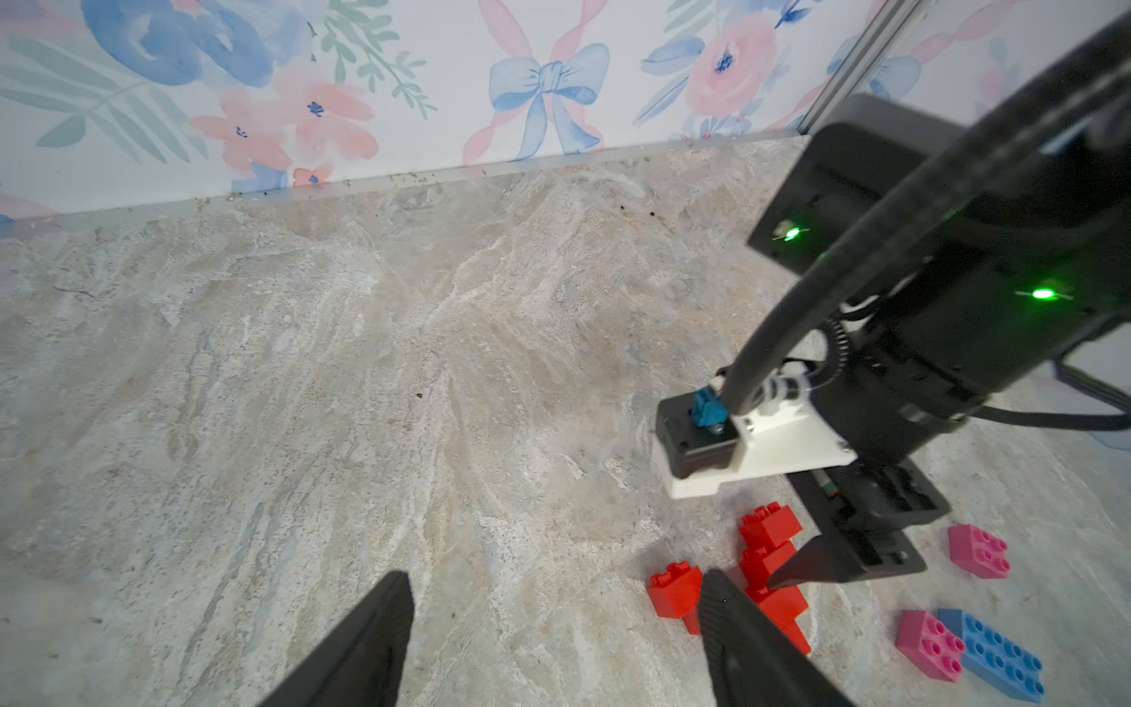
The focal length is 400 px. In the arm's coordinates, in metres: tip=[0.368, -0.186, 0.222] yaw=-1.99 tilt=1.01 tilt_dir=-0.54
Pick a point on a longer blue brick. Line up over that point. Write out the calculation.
Longer blue brick: at (995, 658)
Where the gripper would land: (499, 598)
Gap right in the picture ≈ 0.387 m
Gap up in the picture ≈ -0.038 m
Picture right, in the arm's axes = (cos(yaw), sin(yaw)) = (cos(-1.99), sin(-1.99)) = (-0.407, -0.913)
Picture up, in the arm's axes = (-sin(yaw), cos(yaw)) = (0.913, -0.407)
Move = gap right · picture right + gap up · picture up = 0.387 · (-0.407, -0.913) + (-0.038) · (0.913, -0.407) = (-0.192, -0.338) m
Goal = tip + move = (0.368, -0.186) + (-0.192, -0.338) = (0.176, -0.524) m
Distance to move = √((-0.192)² + (-0.338)²) = 0.389 m
Lined up to begin with (within 0.02 m)? 0.389 ≥ 0.02, so no
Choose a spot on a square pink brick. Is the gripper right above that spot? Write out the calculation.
Square pink brick: at (928, 644)
Where the gripper would land: (499, 598)
Gap right in the picture ≈ 0.326 m
Gap up in the picture ≈ -0.028 m
Picture right, in the arm's axes = (cos(yaw), sin(yaw)) = (cos(-1.99), sin(-1.99)) = (-0.407, -0.913)
Picture up, in the arm's axes = (-sin(yaw), cos(yaw)) = (0.913, -0.407)
Move = gap right · picture right + gap up · picture up = 0.326 · (-0.407, -0.913) + (-0.028) · (0.913, -0.407) = (-0.158, -0.286) m
Goal = tip + move = (0.368, -0.186) + (-0.158, -0.286) = (0.210, -0.472) m
Distance to move = √((-0.158)² + (-0.286)²) = 0.327 m
Lined up (within 0.02 m)? 0.327 ≥ 0.02, so no
